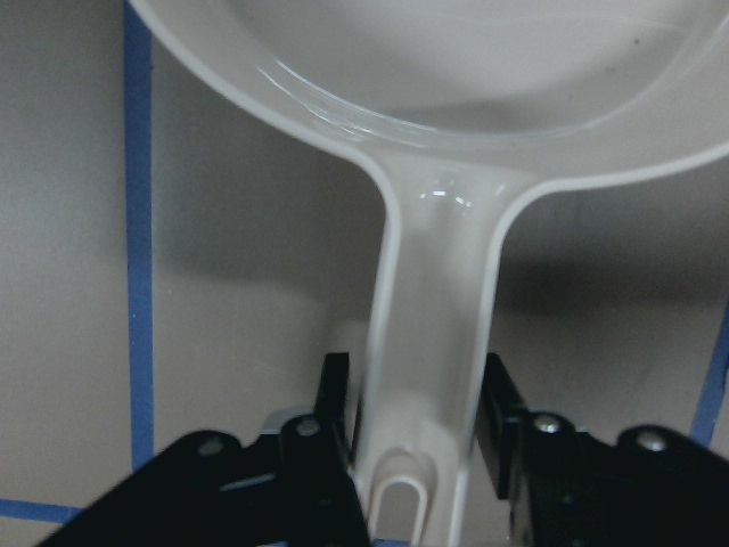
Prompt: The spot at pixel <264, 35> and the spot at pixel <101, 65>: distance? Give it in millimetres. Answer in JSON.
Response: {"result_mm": 70}

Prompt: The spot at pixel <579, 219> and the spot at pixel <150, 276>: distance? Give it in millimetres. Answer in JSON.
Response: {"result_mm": 173}

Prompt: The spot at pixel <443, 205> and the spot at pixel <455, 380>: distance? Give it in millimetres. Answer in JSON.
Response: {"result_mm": 49}

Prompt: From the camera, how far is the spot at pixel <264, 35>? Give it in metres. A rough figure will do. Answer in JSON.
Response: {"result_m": 0.18}

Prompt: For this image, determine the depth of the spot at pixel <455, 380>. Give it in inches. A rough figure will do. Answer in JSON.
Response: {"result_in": 6}

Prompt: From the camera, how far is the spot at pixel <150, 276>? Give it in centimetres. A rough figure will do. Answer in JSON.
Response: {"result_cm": 22}

